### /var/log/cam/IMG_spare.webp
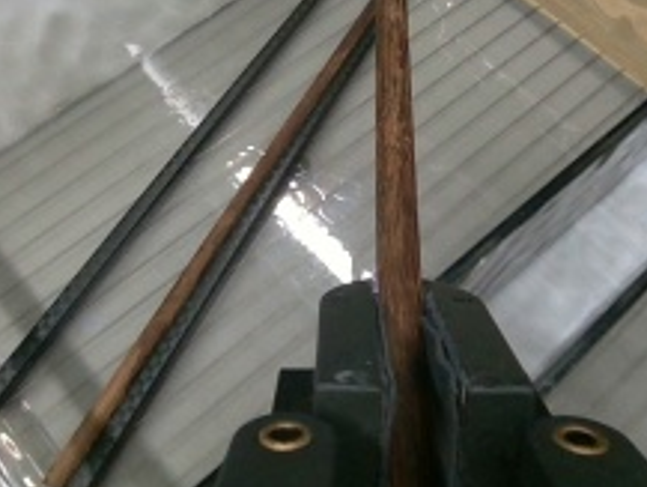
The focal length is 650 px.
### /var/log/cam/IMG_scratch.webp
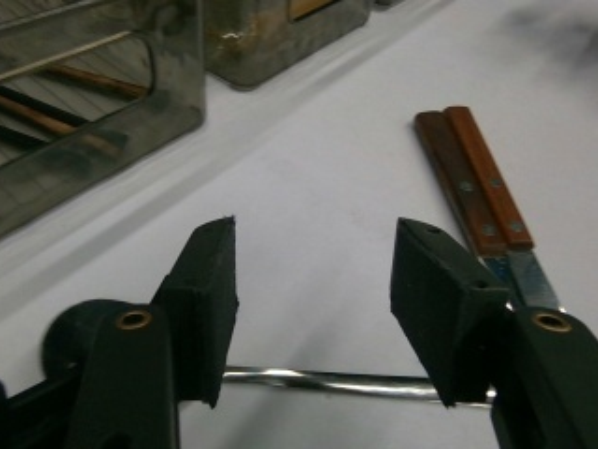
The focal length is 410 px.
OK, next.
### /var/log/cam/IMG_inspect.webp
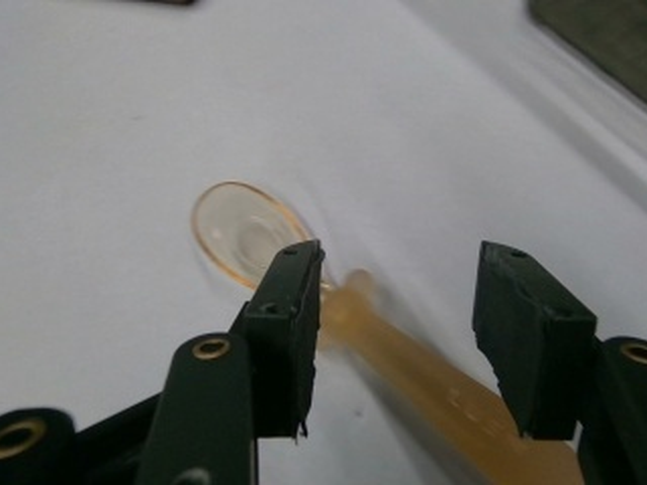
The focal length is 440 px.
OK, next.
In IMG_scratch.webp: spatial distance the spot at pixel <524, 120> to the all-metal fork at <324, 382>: 0.22 metres.
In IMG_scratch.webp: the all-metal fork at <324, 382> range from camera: 0.14 metres.
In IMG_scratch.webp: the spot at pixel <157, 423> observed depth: 0.05 metres.
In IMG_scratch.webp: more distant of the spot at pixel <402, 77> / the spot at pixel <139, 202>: The spot at pixel <402, 77>.
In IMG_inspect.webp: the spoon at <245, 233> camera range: 0.15 metres.
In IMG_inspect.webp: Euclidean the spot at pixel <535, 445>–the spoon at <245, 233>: 0.10 metres.
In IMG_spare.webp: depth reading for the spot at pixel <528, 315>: 0.20 metres.
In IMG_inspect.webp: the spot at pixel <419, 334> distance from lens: 0.12 metres.
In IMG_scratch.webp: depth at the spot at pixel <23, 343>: 0.13 metres.
